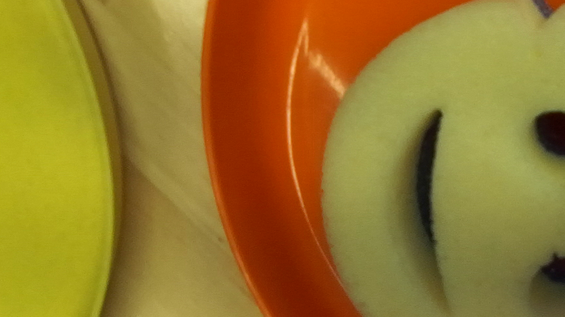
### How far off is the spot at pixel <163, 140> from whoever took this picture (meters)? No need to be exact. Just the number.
0.25

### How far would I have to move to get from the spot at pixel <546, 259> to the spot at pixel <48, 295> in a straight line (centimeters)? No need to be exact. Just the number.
19

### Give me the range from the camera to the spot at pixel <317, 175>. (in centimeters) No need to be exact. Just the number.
22

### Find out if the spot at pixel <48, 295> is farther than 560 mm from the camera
nope

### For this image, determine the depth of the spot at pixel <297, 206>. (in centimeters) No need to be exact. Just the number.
23

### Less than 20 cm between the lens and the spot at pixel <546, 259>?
yep

